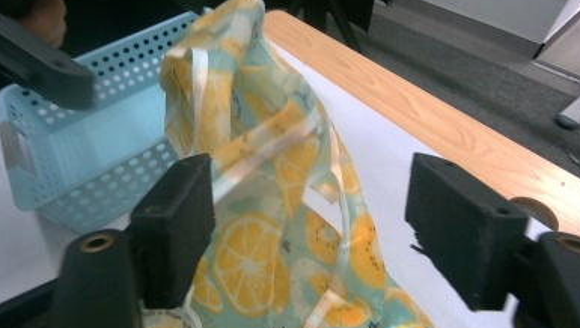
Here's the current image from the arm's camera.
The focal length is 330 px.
Of the two, point (547, 221) and point (475, 303), the one nearest the camera is point (475, 303).
Point (14, 119) and point (18, 179) are 11.7 centimeters apart.
Measured from the camera, point (18, 179) is 30.3 centimeters away.
Of point (485, 101) and point (14, 119), the one with the larger depth is point (485, 101).
Of point (395, 3) and point (133, 83), the more distant from the viewpoint is point (395, 3).
From point (485, 101) to point (395, 3) it is 82.6 centimeters.
